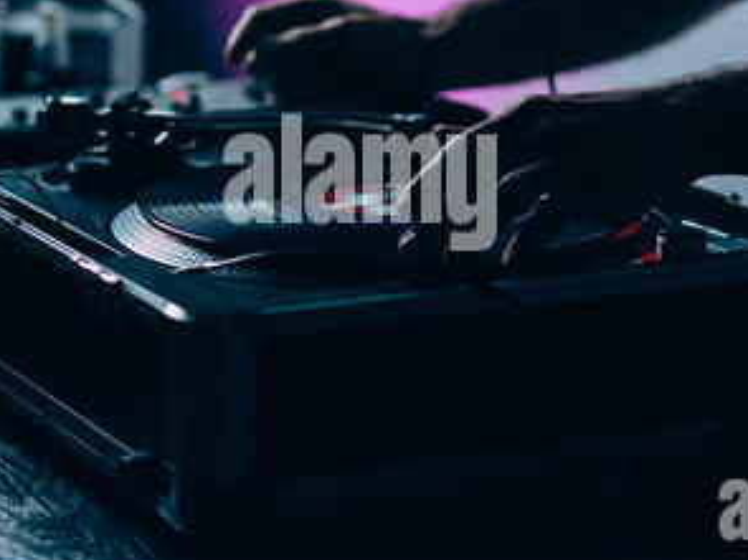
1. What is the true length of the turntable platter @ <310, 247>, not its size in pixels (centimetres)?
My estimate is 32.2 cm.
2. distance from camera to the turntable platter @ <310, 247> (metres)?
Depth: 1.428 m.
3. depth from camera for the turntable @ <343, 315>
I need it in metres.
Depth: 1.307 m.
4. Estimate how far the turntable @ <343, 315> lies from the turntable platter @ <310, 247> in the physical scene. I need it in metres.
Around 0.127 m.
